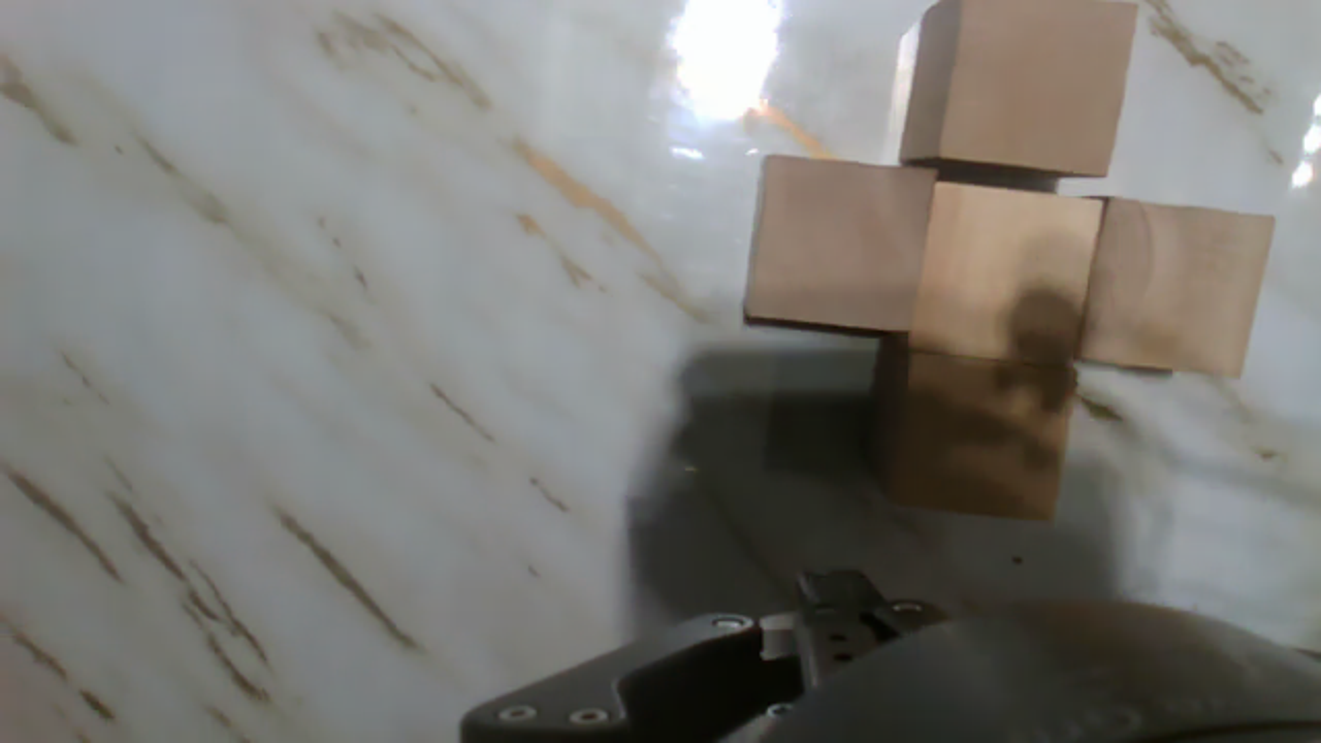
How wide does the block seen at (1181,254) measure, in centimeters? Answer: 6 cm
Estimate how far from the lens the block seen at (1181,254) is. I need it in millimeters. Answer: 327 mm
